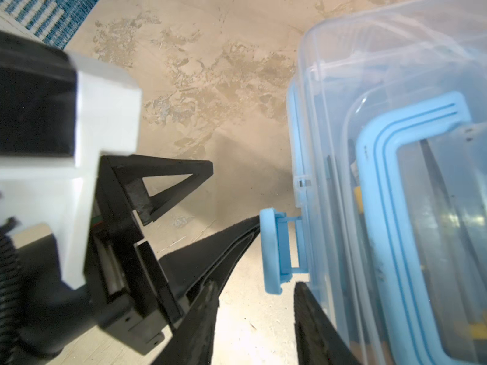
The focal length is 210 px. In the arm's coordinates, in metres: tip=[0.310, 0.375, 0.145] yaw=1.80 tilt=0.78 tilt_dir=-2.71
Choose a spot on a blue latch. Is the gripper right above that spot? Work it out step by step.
Blue latch: at (271, 250)
Spot straight below the gripper: (266, 281)
Gap right in the picture: about 0.005 m
Gap up in the picture: about 0.019 m
Picture right, in the arm's axes = (cos(yaw), sin(yaw)) = (cos(1.80), sin(1.80)) = (-0.227, 0.974)
Picture up, in the arm's axes = (-sin(yaw), cos(yaw)) = (-0.974, -0.227)
Move = gap right * picture right + gap up * picture up = 0.005 * (-0.227, 0.974) + 0.019 * (-0.974, -0.227) = (-0.020, 0.001) m
Goal = tip + move = (0.310, 0.375) + (-0.020, 0.001) = (0.290, 0.376) m
Length of the move = sqrt((-0.020)^2 + 0.001^2) = 0.02002 m
Lined up (within 0.02 m)? 0.02002 >= 0.02, so no
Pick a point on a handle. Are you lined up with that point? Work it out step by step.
Handle: at (378, 195)
Spot straight below the gripper: (266, 281)
Gap right in the picture: about 0.063 m
Gap up in the picture: about 0.044 m
Picture right, in the arm's axes = (cos(yaw), sin(yaw)) = (cos(1.80), sin(1.80)) = (-0.227, 0.974)
Picture up, in the arm's axes = (-sin(yaw), cos(yaw)) = (-0.974, -0.227)
Move = gap right * picture right + gap up * picture up = 0.063 * (-0.227, 0.974) + 0.044 * (-0.974, -0.227) = (-0.057, 0.051) m
Goal = tip + move = (0.310, 0.375) + (-0.057, 0.051) = (0.253, 0.426) m
Length of the move = sqrt((-0.057)^2 + 0.051^2) = 0.076 m
Lined up (within 0.02 m)? 0.076 >= 0.02, so no
